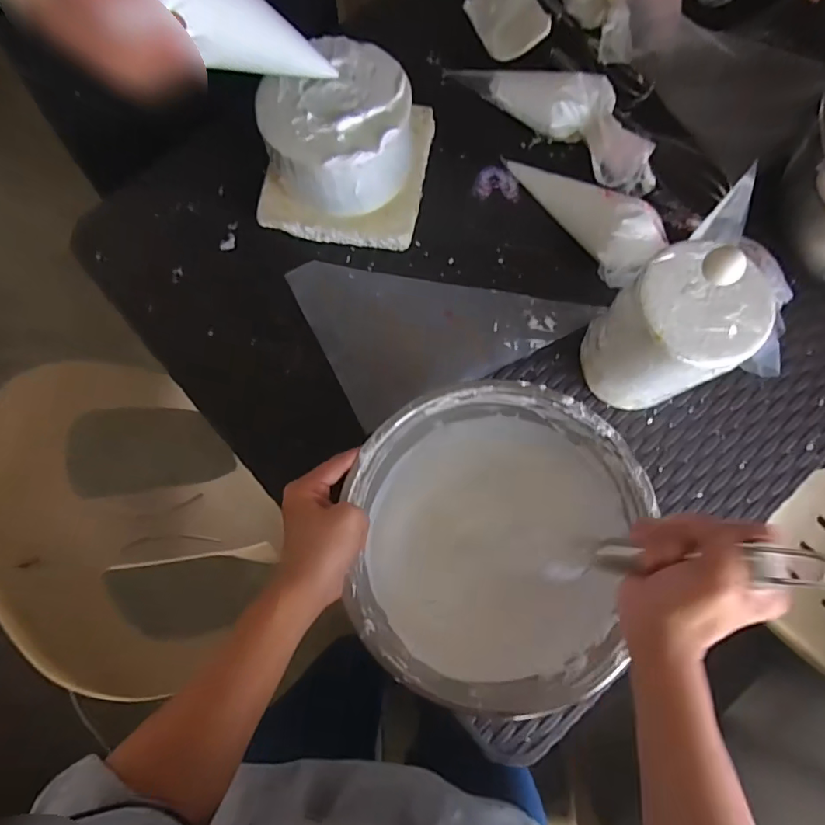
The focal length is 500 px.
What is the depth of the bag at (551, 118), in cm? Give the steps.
Opposite edges: (462, 70), (643, 195)
True size ≈ 24.1 cm
Size in pixels = sqrt((643 - 462)^2 + (195 - 70)^2) = 220 px
Distance = focal length * true size / size in pixels = 500 * 24.1 / 220 = 54.8 cm
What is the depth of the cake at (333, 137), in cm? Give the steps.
Opposite edges: (333, 36), (333, 215)
True size ≈ 17.9 cm
Size in pixels = 215 - 36 = 179 px
Distance = focal length * true size / size in pixels = 500 * 17.9 / 179 = 50.0 cm
